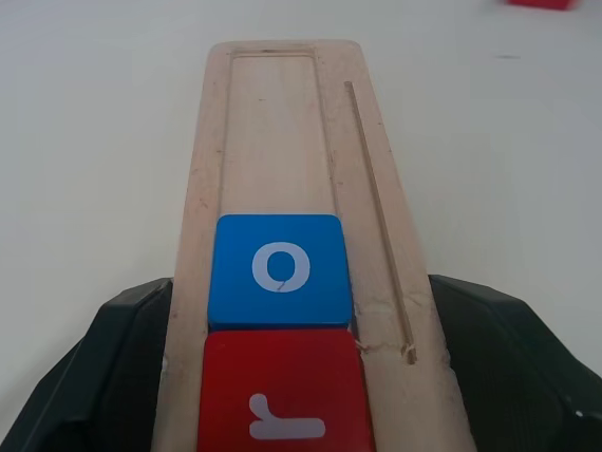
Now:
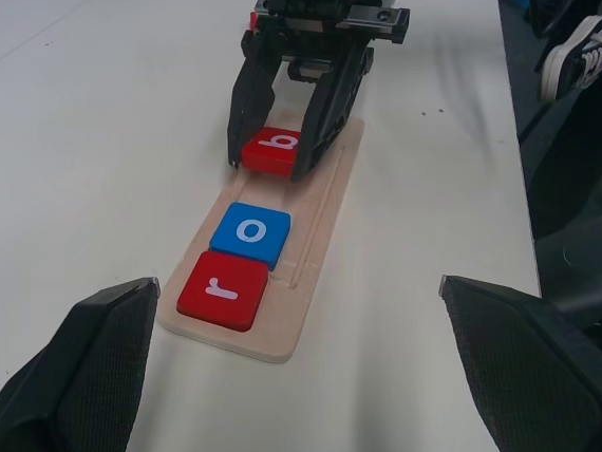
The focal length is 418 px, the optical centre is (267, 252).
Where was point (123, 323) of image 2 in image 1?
on the gripper
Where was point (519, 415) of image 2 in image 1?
on the gripper
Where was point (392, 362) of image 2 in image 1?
out of view
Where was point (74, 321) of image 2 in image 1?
on the gripper
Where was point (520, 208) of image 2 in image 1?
out of view
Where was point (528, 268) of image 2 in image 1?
out of view
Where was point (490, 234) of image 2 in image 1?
out of view
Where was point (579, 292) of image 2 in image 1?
out of view
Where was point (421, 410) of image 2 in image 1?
out of view
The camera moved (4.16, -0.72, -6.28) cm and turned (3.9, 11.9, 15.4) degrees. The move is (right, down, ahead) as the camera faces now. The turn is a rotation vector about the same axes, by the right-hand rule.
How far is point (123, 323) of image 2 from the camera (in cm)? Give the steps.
Same point in image 1: it moves with the camera, so can't triangulate
Estimated depth ≈ 8.2 cm
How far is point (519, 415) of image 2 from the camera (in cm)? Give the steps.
Same point in image 1: it moves with the camera, so can't triangulate
Estimated depth ≈ 7.4 cm
